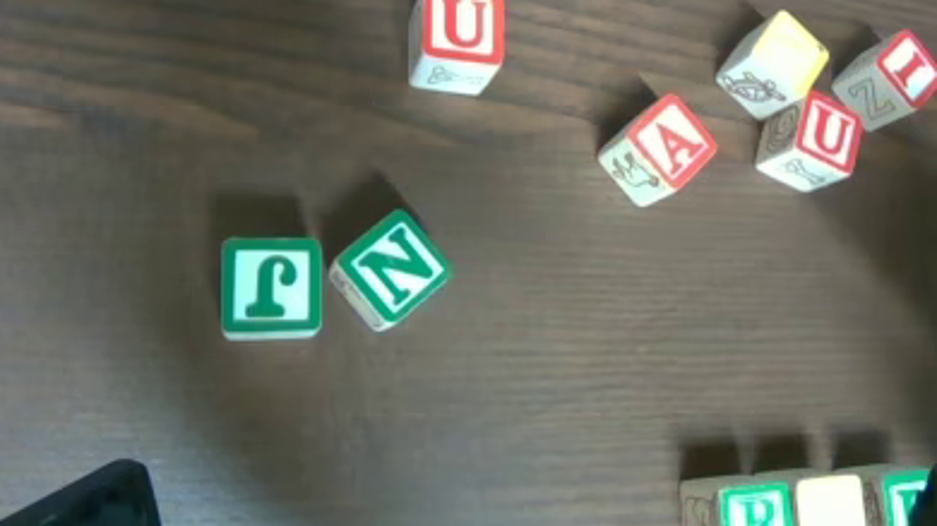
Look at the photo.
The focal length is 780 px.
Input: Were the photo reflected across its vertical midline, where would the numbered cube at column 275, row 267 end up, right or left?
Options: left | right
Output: right
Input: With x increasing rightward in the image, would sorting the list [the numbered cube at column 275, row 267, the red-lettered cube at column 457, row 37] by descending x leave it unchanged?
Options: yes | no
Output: no
